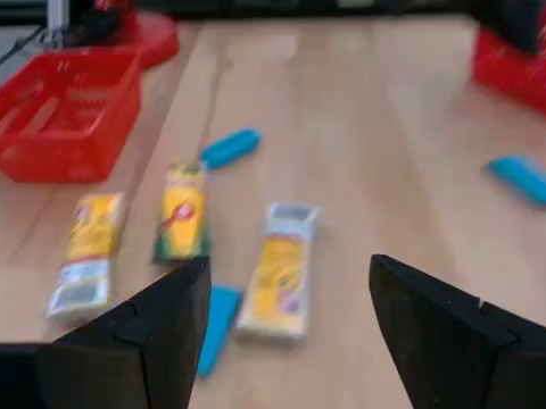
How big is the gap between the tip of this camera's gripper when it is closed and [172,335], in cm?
4.6

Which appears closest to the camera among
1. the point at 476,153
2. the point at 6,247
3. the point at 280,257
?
the point at 280,257

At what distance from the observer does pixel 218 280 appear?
24.2cm

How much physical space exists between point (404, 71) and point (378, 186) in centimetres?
21.5

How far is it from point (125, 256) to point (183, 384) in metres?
0.195

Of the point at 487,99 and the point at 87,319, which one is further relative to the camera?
the point at 487,99

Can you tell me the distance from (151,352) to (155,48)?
0.471 metres

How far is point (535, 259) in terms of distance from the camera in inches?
9.99

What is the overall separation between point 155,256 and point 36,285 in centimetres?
8.4

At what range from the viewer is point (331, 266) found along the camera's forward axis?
25.0 cm

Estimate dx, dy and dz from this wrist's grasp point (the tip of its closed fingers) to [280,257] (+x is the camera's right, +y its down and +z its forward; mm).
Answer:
(-1, 14, 122)

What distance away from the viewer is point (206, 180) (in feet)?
1.016

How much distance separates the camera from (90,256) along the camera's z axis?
0.754 ft

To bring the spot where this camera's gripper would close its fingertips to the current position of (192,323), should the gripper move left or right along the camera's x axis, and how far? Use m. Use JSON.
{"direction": "left", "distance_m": 0.024}

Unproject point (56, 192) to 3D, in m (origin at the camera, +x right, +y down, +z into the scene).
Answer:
(-0.184, -0.010, 0.303)

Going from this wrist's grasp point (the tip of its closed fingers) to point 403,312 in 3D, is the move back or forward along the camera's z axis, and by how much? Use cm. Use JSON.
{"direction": "back", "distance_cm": 2.1}

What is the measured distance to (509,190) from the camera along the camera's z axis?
0.988 ft

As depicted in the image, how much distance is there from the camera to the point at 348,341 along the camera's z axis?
0.698ft

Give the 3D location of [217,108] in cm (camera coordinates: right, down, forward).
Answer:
(-6.0, -10.3, 39.4)

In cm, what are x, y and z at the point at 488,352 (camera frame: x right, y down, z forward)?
(3.6, 2.5, 6.2)

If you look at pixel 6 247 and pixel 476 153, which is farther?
pixel 476 153

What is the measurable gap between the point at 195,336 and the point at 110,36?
18.11 inches

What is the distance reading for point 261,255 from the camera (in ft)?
0.770

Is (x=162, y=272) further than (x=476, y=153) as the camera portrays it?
No

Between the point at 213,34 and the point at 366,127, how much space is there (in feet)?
1.004

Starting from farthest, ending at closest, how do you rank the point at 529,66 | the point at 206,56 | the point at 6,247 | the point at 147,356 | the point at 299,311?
the point at 206,56 → the point at 529,66 → the point at 6,247 → the point at 299,311 → the point at 147,356

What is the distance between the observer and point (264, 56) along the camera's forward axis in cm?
48.3
